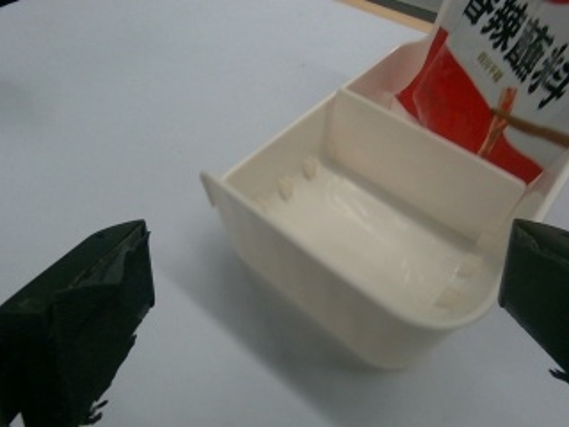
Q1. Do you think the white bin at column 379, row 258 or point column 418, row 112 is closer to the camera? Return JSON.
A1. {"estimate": "white bin at column 379, row 258"}

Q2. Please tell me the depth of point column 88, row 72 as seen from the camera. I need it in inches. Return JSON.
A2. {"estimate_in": 14.9}

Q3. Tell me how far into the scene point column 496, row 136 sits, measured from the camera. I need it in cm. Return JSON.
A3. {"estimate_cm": 21.4}

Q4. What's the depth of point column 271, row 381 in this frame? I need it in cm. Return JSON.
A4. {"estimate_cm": 20.7}

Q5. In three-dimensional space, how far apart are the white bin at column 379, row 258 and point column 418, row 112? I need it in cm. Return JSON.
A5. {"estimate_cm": 13.1}

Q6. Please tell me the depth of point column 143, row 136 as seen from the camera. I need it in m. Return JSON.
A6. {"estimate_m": 0.324}

